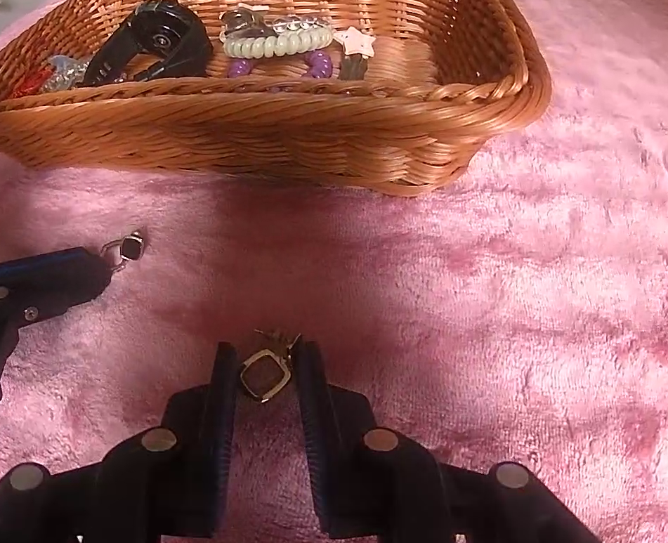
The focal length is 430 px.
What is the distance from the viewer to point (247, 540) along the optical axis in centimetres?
9.6

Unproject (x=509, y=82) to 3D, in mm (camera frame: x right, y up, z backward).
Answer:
(52, 53, -109)

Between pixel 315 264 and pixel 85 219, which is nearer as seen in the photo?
pixel 315 264

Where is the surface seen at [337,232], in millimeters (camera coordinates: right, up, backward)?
(1, 14, -157)

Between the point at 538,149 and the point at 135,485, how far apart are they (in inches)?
7.82

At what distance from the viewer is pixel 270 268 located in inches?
5.86

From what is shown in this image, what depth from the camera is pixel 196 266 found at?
0.494 ft

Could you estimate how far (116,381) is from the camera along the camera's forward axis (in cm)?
12.4

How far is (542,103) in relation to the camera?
10.7 centimetres

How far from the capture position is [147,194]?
17.7cm

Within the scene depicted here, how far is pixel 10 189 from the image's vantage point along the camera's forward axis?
0.189 meters

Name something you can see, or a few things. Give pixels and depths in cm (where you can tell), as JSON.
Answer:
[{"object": "square gold earring", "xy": [263, 376], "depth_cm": 12.5}, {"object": "basket", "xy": [270, 128]}, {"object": "star clip", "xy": [354, 41], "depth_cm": 20.4}]

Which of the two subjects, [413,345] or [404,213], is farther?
[404,213]

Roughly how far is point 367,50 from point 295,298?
0.468 ft

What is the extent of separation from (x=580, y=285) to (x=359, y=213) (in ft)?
0.288

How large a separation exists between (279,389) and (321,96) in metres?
0.083

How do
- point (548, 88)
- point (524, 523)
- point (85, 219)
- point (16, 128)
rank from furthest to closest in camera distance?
point (85, 219) → point (16, 128) → point (548, 88) → point (524, 523)

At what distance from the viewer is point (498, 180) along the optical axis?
6.77 inches
